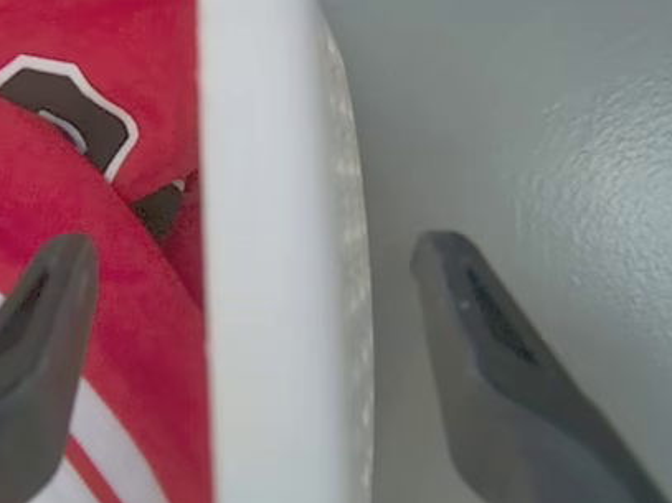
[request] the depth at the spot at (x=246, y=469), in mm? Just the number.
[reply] 66
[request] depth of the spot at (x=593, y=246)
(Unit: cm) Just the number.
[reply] 19.1
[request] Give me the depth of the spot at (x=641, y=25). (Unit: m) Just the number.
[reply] 0.186
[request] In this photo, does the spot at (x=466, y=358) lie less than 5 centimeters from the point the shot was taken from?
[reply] No.
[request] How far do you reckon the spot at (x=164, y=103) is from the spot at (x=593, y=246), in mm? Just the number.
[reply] 101
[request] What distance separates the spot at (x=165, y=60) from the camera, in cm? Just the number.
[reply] 16.3
